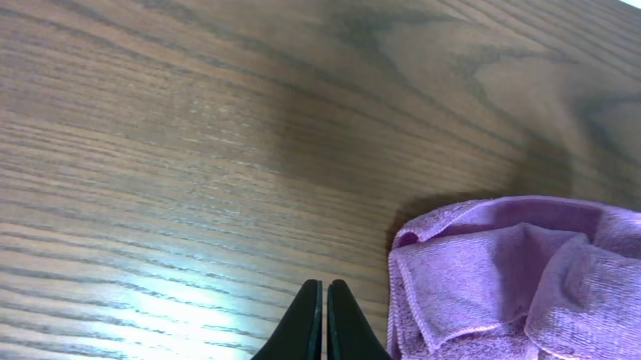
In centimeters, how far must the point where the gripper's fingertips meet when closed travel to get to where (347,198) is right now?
13.4

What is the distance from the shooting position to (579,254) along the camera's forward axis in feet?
0.548

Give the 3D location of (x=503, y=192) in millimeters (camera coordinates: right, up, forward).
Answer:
(140, -9, 251)

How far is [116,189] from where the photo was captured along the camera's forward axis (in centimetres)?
19.7

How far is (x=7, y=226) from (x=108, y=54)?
0.381ft

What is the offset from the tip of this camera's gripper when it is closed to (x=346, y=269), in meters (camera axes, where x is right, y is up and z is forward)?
(0.017, -0.028, 0.130)

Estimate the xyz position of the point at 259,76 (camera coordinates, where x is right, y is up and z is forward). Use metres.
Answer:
(-0.042, 0.069, 0.215)

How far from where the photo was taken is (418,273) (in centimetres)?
21.2

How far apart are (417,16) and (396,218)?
149 mm

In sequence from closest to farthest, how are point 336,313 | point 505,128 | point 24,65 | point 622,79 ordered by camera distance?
point 336,313
point 24,65
point 505,128
point 622,79

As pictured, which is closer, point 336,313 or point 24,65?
point 336,313

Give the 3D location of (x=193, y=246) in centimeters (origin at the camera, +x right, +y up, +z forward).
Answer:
(-8.2, -4.2, 20.5)

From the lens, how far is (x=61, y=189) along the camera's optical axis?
191mm

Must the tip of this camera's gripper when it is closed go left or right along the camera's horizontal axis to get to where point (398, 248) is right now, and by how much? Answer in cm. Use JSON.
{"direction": "right", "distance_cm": 5.2}

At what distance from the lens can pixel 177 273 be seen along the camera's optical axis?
20.3 centimetres

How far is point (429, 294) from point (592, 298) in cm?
8.4

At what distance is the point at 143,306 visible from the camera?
0.199m

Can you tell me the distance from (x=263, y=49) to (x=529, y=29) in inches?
8.32

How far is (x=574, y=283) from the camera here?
163mm

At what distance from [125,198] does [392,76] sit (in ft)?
0.638

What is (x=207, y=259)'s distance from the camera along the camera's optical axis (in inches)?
8.15

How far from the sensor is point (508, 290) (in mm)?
204

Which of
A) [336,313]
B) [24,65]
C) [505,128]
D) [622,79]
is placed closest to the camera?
[336,313]

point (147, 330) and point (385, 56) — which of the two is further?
point (385, 56)

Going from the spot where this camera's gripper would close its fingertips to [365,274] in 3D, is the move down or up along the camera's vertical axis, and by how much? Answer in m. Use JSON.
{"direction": "down", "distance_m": 0.032}

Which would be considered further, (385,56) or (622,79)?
(622,79)

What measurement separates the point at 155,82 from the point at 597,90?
0.342 meters
